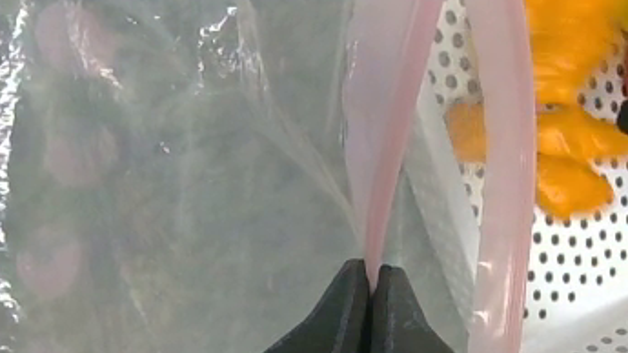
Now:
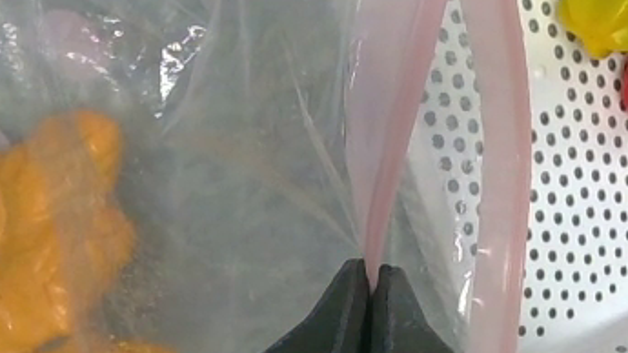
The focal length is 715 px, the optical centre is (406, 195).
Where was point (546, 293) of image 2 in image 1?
[549, 276]
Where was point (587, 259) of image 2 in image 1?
[588, 242]
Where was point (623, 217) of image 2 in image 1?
[624, 201]
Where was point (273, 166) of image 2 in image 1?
[283, 147]
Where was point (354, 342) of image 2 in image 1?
on the gripper
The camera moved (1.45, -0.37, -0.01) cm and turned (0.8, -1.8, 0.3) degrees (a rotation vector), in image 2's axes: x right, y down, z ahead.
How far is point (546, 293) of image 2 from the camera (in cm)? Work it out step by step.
Same point in image 1: (549, 276)
Lens distortion: small
With the camera's turn undone = (549, 276) rotated by (-0.8, 1.8, -0.3) degrees = (573, 286)
Shift in x = 573 - 546 = 27 px
Pixels from centre = 573 - 406 = 167 px
Depth = (focal length · move right - pixels from centre · move ahead) / shift = (715 · 1.45 - 167 · (-0.01)) / 27 = (1036.75 - (-1.67)) / 27 = 1038.42 / 27 = 38.5 cm
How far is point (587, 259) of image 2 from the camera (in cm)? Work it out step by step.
Same point in image 1: (588, 242)
Lens distortion: small
With the camera's turn undone = (588, 242) rotated by (-0.8, 1.8, -0.3) degrees = (613, 251)
Shift in x = 613 - 587 = 26 px
Pixels from centre = 613 - 406 = 207 px
Depth = (focal length · move right - pixels from centre · move ahead) / shift = (715 · 1.45 - 207 · (-0.01)) / 26 = (1036.75 - (-2.07)) / 26 = 1038.82 / 26 = 40.0 cm
